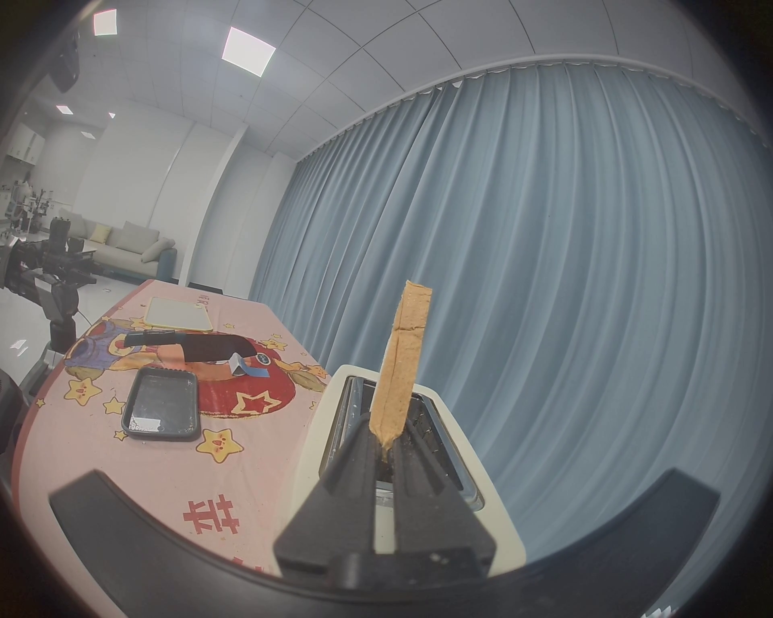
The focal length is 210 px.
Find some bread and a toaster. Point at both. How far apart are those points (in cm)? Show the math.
Bread: at (402, 359), depth ≈ 8.5 cm
Toaster: at (315, 460), depth ≈ 9.6 cm
Gap across the image ≈ 7.8 cm
Depth gap = 9.6 − 8.5 = 1.1 cm
Total distance = √(gap across the image² + depth gap²) = √(7.8² + 1.1²) = 7.9 cm
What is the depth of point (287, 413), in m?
0.326
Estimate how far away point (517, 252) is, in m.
0.719
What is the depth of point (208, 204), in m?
2.348
